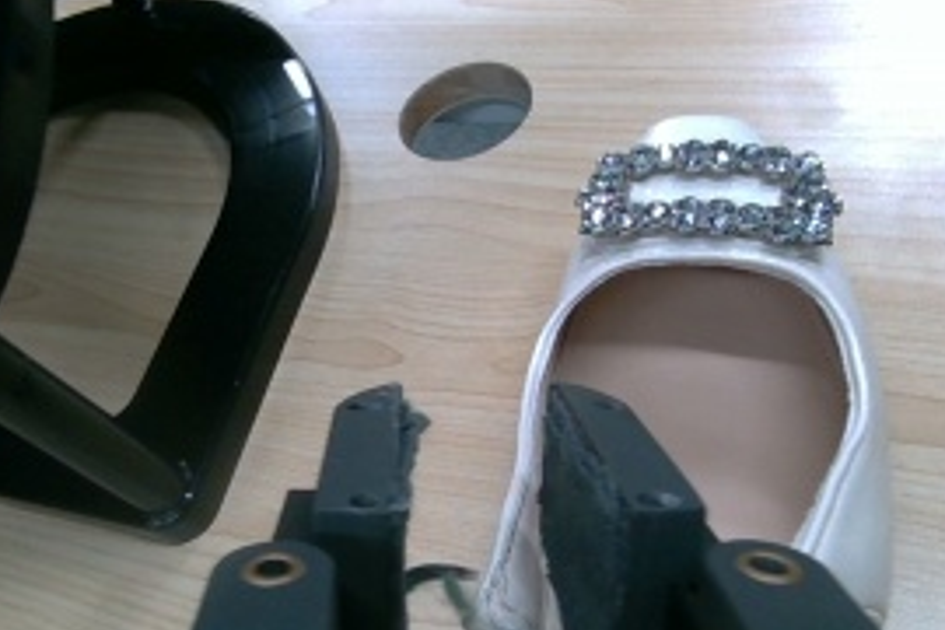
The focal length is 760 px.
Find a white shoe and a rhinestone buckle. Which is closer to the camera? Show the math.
White shoe: at (708, 327), depth: about 19.2 cm
Rhinestone buckle: at (789, 225), depth: about 16.4 cm
Compare the depths: 16.4 < 19.2
Answer: rhinestone buckle
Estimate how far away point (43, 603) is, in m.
0.229
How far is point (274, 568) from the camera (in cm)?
7.4
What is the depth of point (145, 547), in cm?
22.7
